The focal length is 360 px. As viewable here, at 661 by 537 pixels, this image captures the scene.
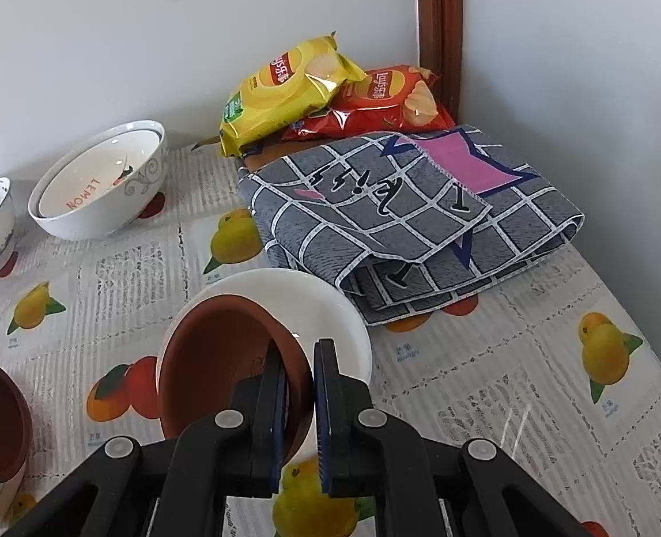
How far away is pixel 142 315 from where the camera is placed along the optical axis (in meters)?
0.28

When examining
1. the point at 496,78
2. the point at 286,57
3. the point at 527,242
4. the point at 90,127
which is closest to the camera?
the point at 527,242

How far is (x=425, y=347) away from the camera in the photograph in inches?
9.66

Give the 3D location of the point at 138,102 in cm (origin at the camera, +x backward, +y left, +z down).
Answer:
(-40.9, 26.9, -23.6)

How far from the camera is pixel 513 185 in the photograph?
0.29m

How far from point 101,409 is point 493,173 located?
1.314 ft

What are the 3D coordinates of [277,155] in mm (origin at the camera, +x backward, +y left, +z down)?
(-402, 61, -134)

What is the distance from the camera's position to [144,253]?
1.055ft

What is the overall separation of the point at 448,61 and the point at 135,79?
1.595ft

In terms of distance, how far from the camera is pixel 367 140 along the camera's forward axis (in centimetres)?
32.9

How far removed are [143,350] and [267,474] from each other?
0.786 ft

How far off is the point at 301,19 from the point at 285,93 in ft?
0.58

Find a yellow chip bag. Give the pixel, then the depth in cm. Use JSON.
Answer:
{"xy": [287, 92], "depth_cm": 35.3}

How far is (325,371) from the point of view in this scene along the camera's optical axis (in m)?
0.10

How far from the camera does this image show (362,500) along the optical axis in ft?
0.60

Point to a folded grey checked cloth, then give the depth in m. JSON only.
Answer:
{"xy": [408, 219], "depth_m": 0.288}

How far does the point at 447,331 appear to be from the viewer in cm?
25.2

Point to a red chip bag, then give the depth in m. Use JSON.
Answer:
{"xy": [380, 104], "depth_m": 0.366}

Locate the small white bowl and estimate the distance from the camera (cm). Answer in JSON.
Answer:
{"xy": [328, 311], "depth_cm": 21.2}

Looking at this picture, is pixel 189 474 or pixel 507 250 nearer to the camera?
pixel 189 474

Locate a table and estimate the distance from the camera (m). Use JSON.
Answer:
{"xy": [552, 420], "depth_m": 0.196}

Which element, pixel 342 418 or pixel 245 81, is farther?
pixel 245 81
